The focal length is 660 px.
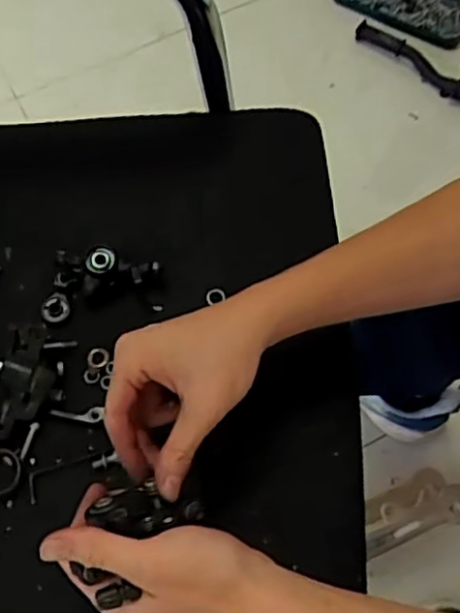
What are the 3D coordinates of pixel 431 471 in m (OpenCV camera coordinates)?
(0.270, 0.222, 0.908)

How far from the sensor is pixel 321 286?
417 millimetres

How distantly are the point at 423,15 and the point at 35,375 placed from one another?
1.057 meters

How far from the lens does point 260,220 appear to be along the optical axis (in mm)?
565

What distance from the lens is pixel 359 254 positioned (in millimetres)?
427

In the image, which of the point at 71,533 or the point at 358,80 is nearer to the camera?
the point at 71,533

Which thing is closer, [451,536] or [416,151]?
[451,536]

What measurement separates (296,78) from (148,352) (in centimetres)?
89.3

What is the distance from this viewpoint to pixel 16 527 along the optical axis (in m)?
0.458

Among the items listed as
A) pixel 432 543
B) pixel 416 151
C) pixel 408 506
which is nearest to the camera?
pixel 408 506

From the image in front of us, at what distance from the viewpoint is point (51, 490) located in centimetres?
46.9

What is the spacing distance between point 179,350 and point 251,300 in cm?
5.7

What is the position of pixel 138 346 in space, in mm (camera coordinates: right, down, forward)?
(-56, 24, 397)

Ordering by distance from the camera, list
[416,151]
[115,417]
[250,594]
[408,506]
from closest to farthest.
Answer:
[250,594], [115,417], [408,506], [416,151]

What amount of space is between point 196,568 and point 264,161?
0.355 meters

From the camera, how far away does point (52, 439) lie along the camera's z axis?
48.4 centimetres

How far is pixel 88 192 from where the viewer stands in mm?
569

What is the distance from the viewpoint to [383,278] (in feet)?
1.383

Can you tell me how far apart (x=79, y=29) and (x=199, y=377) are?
0.938 meters

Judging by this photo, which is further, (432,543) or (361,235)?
(432,543)

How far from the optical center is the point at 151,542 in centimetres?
34.8

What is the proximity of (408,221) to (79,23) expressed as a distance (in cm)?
89.2

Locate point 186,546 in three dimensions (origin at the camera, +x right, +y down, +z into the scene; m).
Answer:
(-0.023, 0.126, 0.347)
